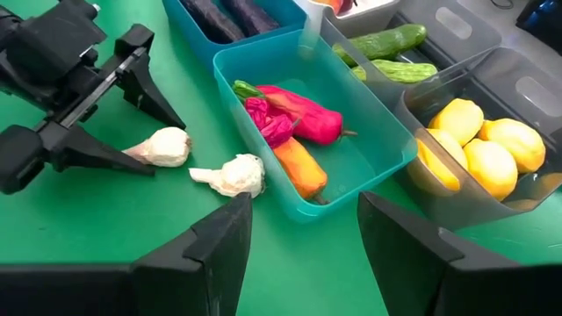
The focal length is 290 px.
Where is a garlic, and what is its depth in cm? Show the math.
Pixel: (162, 152)
Opposite edges: (131, 147), (190, 147)
Size in the image = 190 - 131 = 59 px
Real size ~ 5.7 cm
Depth = focal length * real size / size in the image = 290 * 5.7 / 59 = 28.0 cm
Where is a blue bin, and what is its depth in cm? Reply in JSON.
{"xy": [291, 17], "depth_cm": 34.6}
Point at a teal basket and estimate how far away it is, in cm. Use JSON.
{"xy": [360, 161], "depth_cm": 31.3}
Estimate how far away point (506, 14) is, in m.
2.112
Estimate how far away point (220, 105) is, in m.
0.331
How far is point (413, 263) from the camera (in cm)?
7.4
